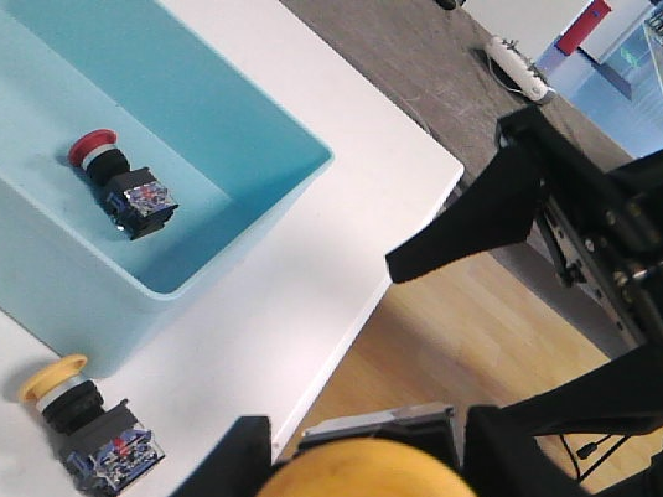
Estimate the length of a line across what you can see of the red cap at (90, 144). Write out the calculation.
Physical size ≈ 3.8 cm
Edges: (68, 160), (111, 130)
Size in pixels = √((111 − 68)² + (160 − 130)²) = 52 px
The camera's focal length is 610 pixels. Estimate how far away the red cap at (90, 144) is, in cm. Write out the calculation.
Distance = focal length × physical size / size in pixels = 610 × 3.8 / 52 = 44.6 cm
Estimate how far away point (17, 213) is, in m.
0.309
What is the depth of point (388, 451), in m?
0.087
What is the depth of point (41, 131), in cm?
47.1
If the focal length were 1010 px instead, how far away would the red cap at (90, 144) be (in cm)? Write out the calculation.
Distance = focal length × physical size / size in pixels = 1010 × 3.8 / 52 = 73.8 cm
